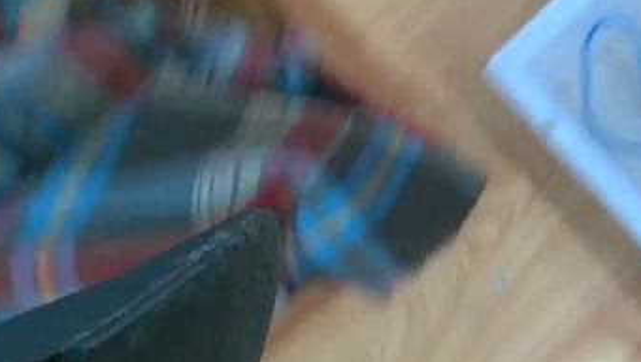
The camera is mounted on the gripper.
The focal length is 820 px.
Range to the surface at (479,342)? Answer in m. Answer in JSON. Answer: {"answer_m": 0.391}
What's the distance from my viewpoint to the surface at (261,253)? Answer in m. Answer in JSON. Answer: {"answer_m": 0.148}
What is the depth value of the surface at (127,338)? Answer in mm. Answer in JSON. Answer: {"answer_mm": 101}
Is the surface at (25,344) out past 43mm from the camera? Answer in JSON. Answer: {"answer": true}
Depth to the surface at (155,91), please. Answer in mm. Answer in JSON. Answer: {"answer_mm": 353}
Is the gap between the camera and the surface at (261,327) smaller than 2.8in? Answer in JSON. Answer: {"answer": false}
